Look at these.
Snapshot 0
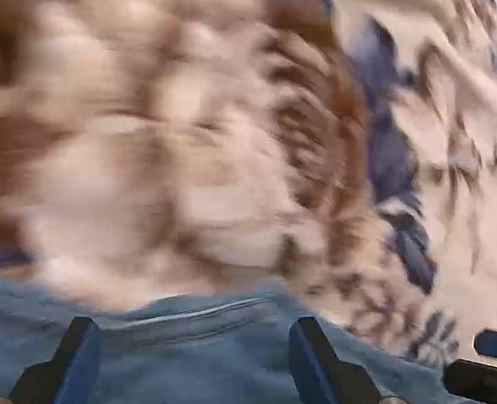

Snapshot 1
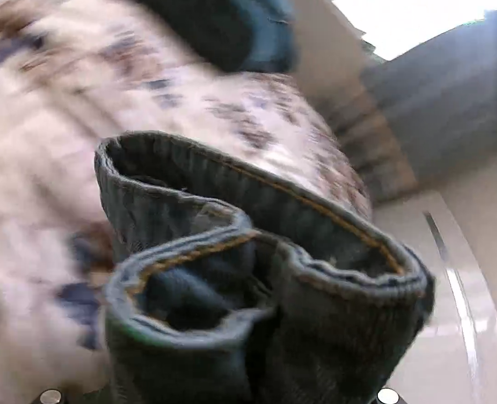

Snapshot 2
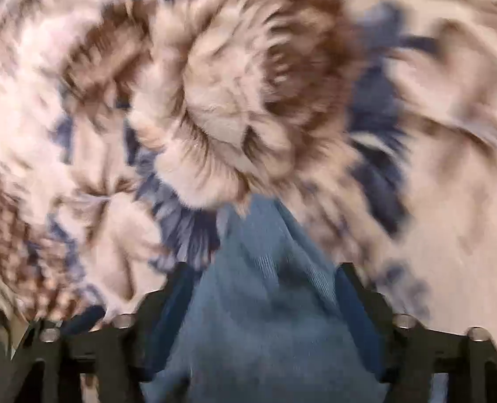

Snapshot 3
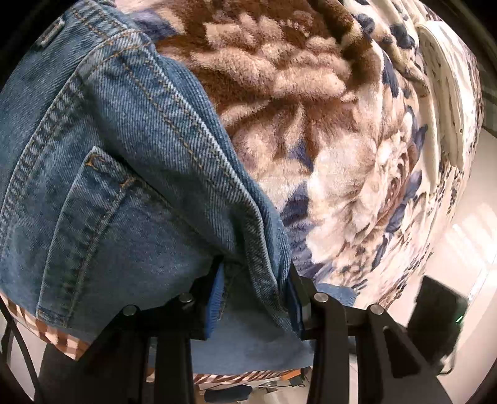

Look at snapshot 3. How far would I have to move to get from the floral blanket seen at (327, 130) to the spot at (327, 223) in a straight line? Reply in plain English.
As the crow flies, the floral blanket seen at (327, 130) to the spot at (327, 223) is 8.8 centimetres.
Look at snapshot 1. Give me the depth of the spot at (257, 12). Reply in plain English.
The spot at (257, 12) lies at roughly 67.2 centimetres from the camera.
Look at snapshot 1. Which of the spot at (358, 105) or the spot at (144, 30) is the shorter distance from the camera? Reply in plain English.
Of the two, the spot at (358, 105) and the spot at (144, 30), the one nearest the camera is the spot at (144, 30).
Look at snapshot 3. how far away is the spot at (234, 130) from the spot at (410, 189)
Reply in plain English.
The 3D distance between the spot at (410, 189) and the spot at (234, 130) comes to 30.5 centimetres.
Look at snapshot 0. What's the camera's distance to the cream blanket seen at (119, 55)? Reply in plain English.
The cream blanket seen at (119, 55) sits 19.0 centimetres from the camera.
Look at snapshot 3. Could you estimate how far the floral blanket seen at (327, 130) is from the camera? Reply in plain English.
In camera coordinates, the floral blanket seen at (327, 130) has a depth of 12.9 centimetres.
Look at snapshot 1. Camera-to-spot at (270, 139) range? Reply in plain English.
The estimated depth of the spot at (270, 139) from the camera is 63.6 centimetres.
